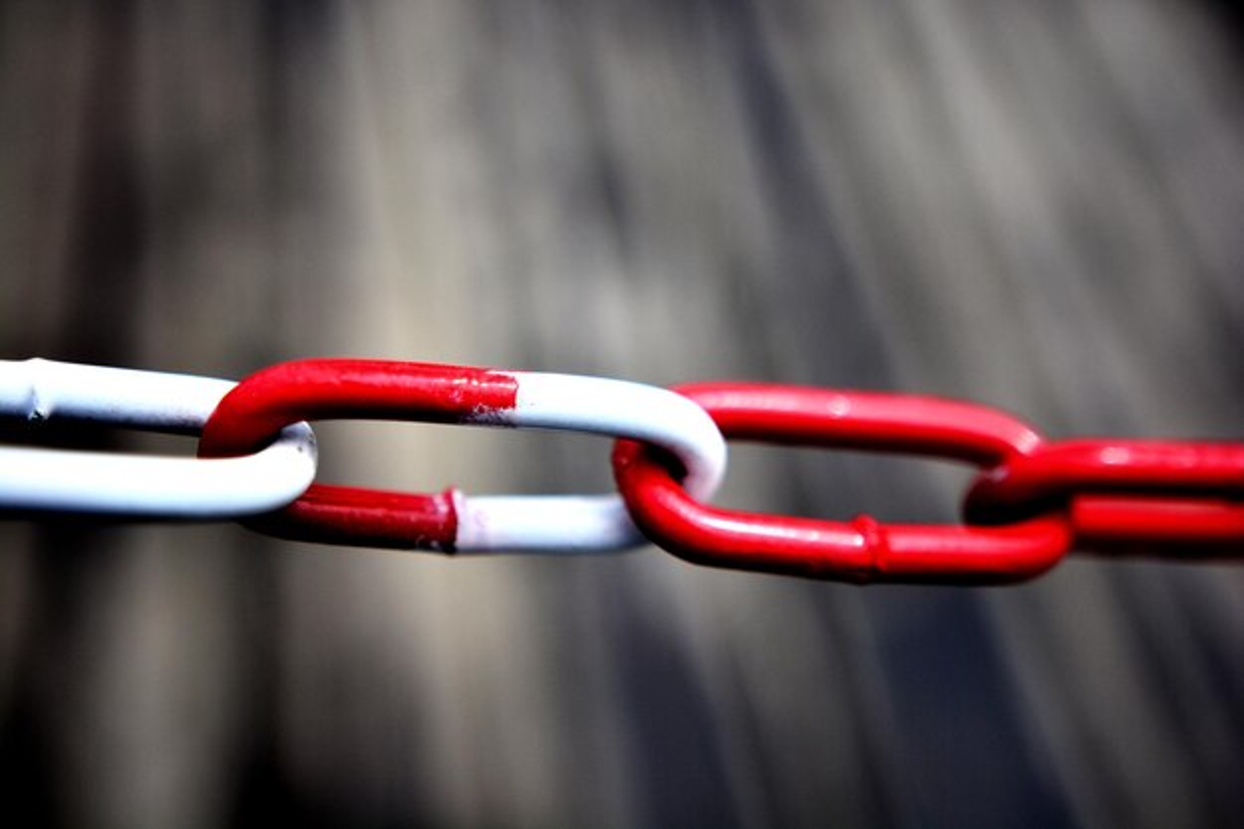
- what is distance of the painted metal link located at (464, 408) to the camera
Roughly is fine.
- 5 inches
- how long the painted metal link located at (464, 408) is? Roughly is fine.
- 2 inches
